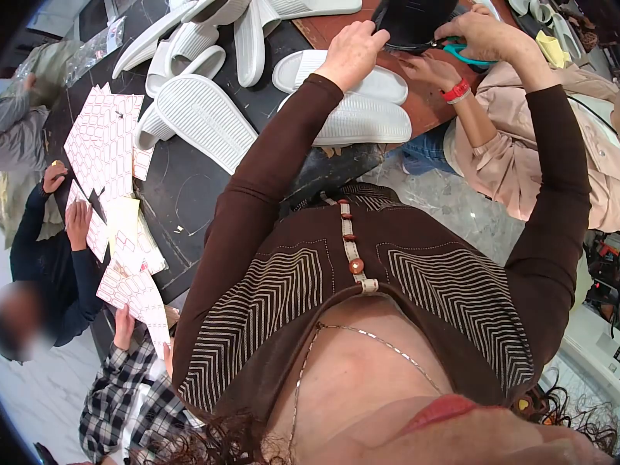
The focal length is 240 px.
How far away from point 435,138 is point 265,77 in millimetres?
519

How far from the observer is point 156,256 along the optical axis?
0.526 metres

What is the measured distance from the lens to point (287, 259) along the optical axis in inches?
9.00

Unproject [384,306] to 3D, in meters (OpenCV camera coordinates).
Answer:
(0.060, 0.061, 0.184)

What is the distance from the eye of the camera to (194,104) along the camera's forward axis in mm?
348

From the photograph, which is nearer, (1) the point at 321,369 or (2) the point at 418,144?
(1) the point at 321,369

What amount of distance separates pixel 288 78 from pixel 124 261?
635mm

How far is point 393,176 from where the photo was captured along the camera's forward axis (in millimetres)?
1363

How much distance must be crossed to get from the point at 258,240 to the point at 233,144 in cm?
25.6

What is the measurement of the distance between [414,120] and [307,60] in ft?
0.897

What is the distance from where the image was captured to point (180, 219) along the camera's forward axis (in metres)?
0.514

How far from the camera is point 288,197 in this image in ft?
1.663

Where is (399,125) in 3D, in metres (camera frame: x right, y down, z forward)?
(0.183, -0.224, 0.436)

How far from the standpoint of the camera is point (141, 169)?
0.484 meters

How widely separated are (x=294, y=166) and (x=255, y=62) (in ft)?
0.750

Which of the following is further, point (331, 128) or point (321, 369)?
point (331, 128)

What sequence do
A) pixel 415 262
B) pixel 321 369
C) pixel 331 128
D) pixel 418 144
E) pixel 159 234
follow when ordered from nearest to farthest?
pixel 321 369
pixel 415 262
pixel 331 128
pixel 159 234
pixel 418 144

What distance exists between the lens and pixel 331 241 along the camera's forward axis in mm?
234

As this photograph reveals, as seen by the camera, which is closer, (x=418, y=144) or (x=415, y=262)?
(x=415, y=262)

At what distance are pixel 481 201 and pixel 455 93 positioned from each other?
1.467 meters

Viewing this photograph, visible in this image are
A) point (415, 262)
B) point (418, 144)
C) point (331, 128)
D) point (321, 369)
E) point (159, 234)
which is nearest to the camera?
point (321, 369)

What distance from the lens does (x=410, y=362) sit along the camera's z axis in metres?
0.135

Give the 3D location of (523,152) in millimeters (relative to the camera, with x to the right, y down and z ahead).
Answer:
(385, -150, 283)
